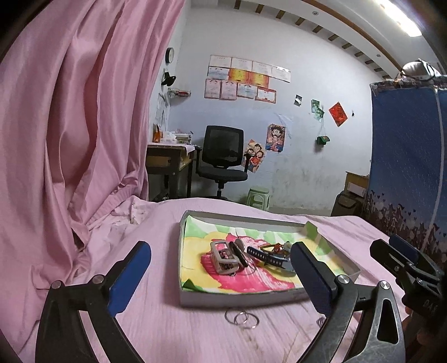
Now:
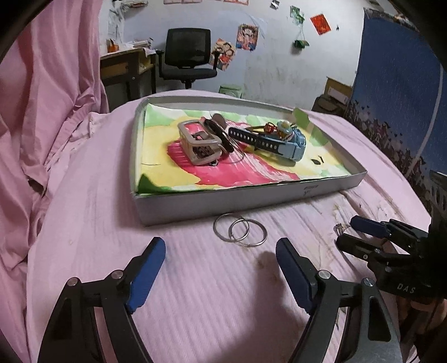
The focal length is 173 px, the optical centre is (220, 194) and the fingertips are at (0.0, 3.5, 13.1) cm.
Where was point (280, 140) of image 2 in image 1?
[284, 257]
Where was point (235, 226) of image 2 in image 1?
[239, 316]
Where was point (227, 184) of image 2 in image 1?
[238, 290]
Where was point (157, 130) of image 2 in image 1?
[194, 241]
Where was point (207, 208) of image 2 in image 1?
[222, 303]
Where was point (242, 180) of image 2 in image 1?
[249, 288]
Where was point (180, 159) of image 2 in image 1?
[209, 268]
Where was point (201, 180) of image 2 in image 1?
[222, 285]
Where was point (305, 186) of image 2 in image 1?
[293, 293]
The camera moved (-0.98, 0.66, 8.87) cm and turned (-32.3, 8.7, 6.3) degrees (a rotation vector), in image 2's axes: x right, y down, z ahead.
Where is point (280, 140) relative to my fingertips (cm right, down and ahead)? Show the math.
Same point in image 1: (284, 257)
Lens distortion: too large to triangulate
Depth by eye ≈ 20.9 cm
Right of the camera ≈ 7.9 cm
Down from the camera ≈ -7.2 cm
From the fingertips = (right, down, depth) − fingertips = (7.9, -7.2, 20.9) − (0.0, 3.5, 13.1) = (7.9, -10.7, 7.8) cm
Between the fingers? no
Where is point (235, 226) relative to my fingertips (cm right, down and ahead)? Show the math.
Same point in image 1: (239, 316)
Lens distortion: too large to triangulate
Depth by eye ≈ 13.6 cm
Right of the camera = (x − centre x) × depth / focal length = (235 − 220) × 13.6 / 173 = 1.2 cm
Down from the camera = (y − centre y) × depth / focal length = (226 − 194) × 13.6 / 173 = 2.5 cm
From the fingertips = (right, down, depth) − fingertips = (1.2, 2.5, 13.6) − (0.0, 3.5, 13.1) = (1.2, -1.0, 0.5) cm
Between the fingers? maybe
